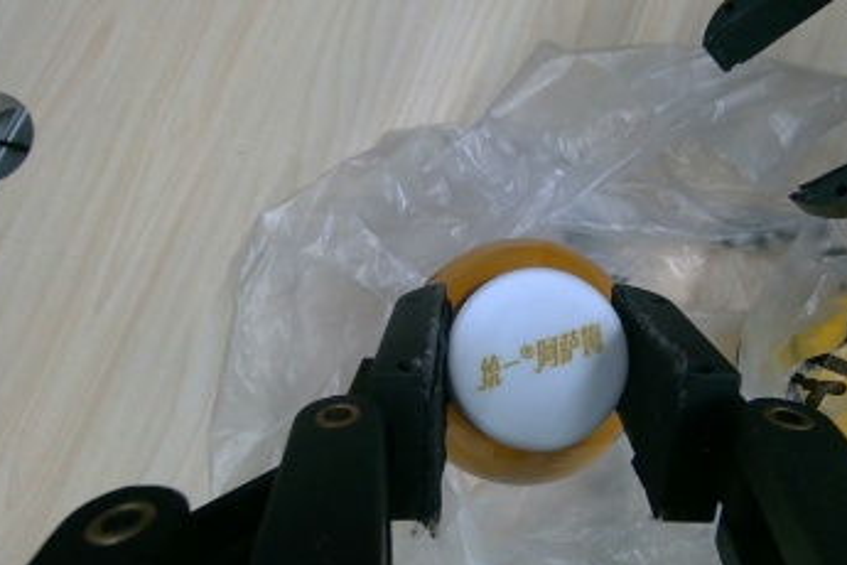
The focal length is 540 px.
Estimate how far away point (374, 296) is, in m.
0.231
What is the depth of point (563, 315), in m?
0.092
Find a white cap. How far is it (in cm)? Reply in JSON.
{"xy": [538, 347], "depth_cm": 9.1}
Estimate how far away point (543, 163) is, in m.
0.216
